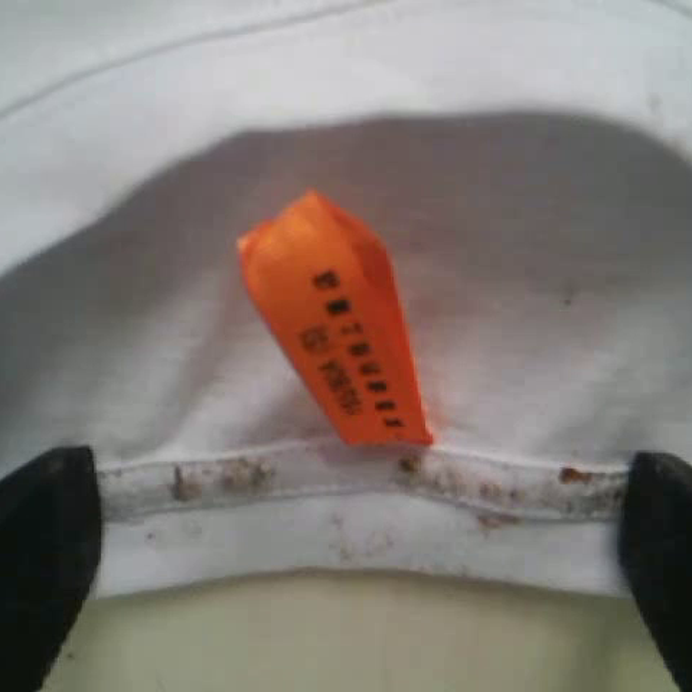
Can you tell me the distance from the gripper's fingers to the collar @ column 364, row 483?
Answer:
Around 4 mm.
